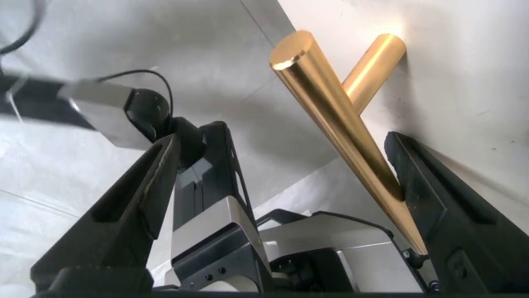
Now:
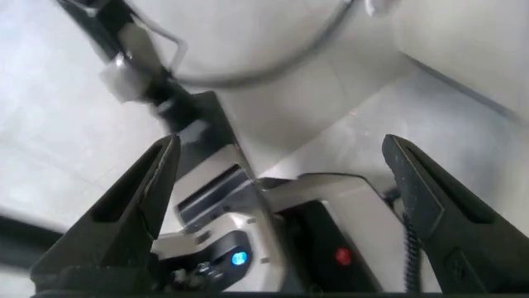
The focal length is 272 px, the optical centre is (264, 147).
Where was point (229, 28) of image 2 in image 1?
[217, 73]
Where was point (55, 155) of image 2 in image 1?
[66, 190]
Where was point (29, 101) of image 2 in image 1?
[36, 150]
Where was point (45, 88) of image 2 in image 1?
[48, 139]
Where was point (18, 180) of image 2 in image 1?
[39, 209]
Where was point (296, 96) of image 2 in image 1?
[298, 131]
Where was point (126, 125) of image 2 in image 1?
[124, 166]
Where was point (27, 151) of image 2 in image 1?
[42, 188]
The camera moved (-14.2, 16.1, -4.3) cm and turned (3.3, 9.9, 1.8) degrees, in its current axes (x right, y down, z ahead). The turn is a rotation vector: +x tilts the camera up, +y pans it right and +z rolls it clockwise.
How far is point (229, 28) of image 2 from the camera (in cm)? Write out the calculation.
Same point in image 1: (217, 73)
Lens distortion: small
Without the rotation = (217, 73) rotated by (-3.3, -9.9, -1.8) degrees = (165, 89)
Disparity in x = 165 - 229 = -64 px
Pixels from centre = 165 - 264 = -99 px
Depth = (focal length * move right - pixels from centre * move ahead) / disparity = (272 * (-14.2) - (-99) * (-4.3)) / (-64) = (-3862.4 - 425.7) / (-64) = -4288.1 / (-64) = 67.0 cm
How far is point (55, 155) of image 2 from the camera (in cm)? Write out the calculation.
Same point in image 1: (66, 190)
Lens distortion: small
Without the rotation = (66, 190) rotated by (-3.3, -9.9, -1.8) degrees = (-19, 223)
Disparity in x = -19 - 55 = -74 px
Pixels from centre = -19 - 264 = -283 px
Depth = (focal length * move right - pixels from centre * move ahead) / disparity = (272 * (-14.2) - (-283) * (-4.3)) / (-74) = (-3862.4 - 1216.9) / (-74) = -5079.3 / (-74) = 68.6 cm
